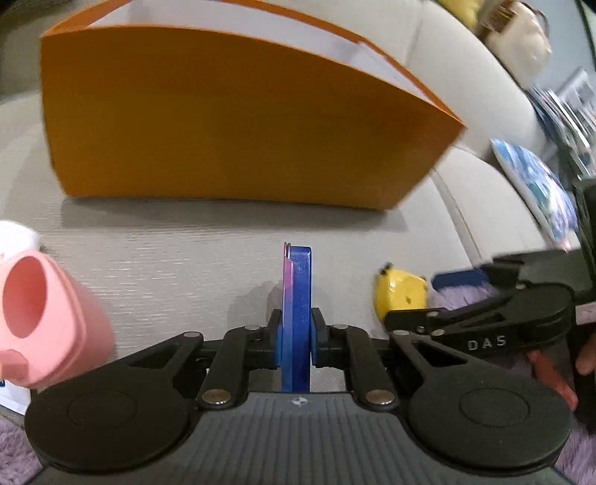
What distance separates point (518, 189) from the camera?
556 mm

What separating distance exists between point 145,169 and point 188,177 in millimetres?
29

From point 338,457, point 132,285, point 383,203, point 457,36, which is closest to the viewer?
point 338,457

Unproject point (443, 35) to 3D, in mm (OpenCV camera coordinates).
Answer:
(271, -398, 371)

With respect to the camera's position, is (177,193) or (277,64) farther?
(177,193)

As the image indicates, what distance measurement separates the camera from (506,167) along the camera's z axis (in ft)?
1.875

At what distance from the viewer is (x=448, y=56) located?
0.402 meters

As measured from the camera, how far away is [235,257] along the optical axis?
182mm

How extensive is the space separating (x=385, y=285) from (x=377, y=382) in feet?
0.505

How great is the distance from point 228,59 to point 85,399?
136 mm

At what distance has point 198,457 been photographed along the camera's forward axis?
1.52 inches

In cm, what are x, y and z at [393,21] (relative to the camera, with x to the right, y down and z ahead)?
(15.0, -36.2, 33.1)

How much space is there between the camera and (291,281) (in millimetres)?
125

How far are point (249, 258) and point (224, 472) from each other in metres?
0.154

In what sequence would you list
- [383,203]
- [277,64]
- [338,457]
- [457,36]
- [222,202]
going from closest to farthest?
1. [338,457]
2. [277,64]
3. [222,202]
4. [383,203]
5. [457,36]

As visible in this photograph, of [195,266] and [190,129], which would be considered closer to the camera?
[190,129]

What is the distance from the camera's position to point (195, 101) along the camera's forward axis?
0.387ft

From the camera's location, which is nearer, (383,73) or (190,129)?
(190,129)

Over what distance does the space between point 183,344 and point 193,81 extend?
112 mm

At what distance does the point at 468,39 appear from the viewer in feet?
1.297

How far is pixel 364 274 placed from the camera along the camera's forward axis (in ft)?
0.732

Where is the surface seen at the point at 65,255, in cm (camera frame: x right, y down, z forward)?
(-15.0, 0.8, 13.0)

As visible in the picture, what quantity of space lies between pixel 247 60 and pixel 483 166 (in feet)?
2.114
